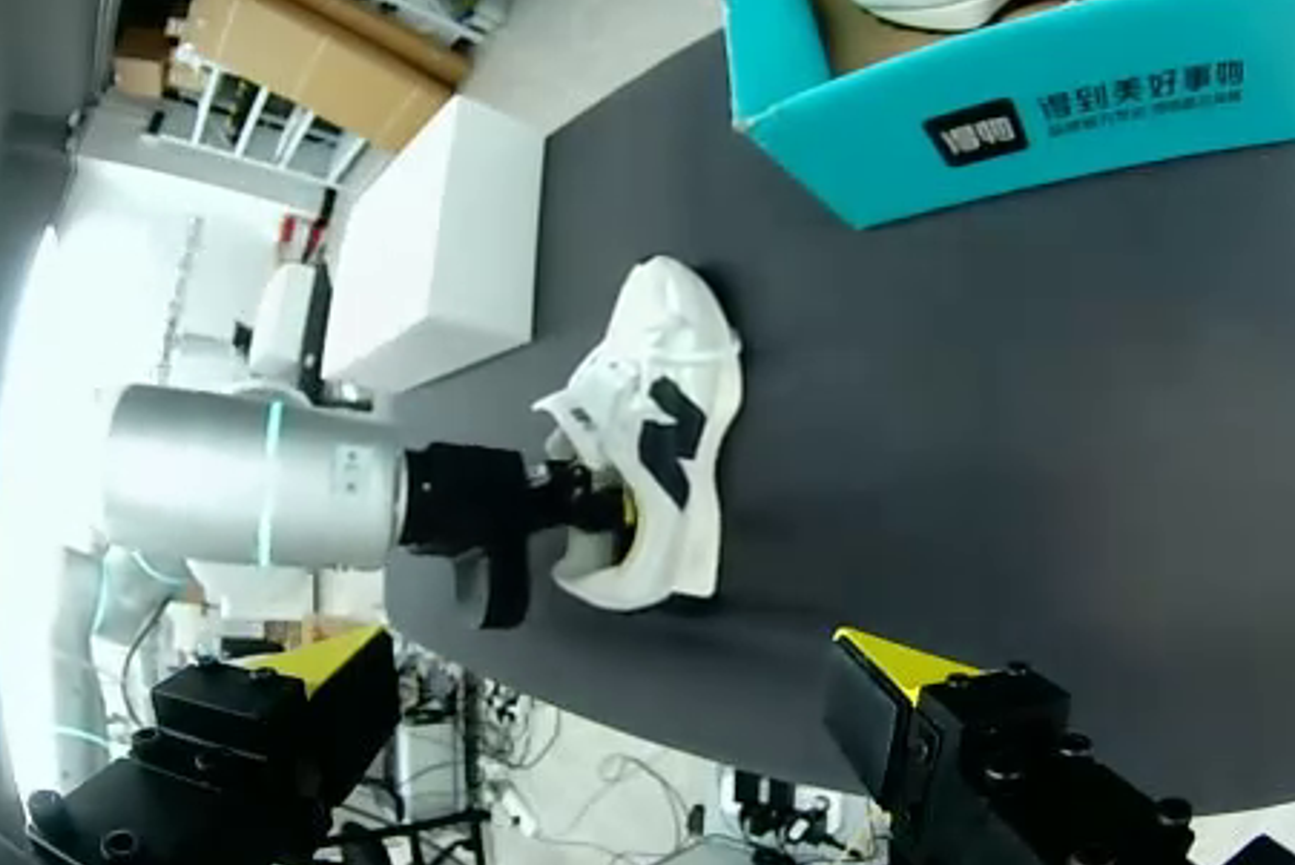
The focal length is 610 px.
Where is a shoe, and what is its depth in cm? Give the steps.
Location: (647, 409)
Opposite edges: (610, 607), (658, 256)
Apparent size = sqrt((658 - 610)^2 + (607 - 256)^2) = 354 px
True size: about 27.8 cm
Distance from the camera = focal length * true size / apparent size = 610 * 27.8 / 354 = 47.9 cm
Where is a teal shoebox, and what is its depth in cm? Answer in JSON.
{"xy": [934, 150], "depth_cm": 30.1}
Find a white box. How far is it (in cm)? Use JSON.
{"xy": [435, 262], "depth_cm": 62.1}
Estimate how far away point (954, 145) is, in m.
0.292
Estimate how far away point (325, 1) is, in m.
2.368
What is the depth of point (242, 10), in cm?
222.1
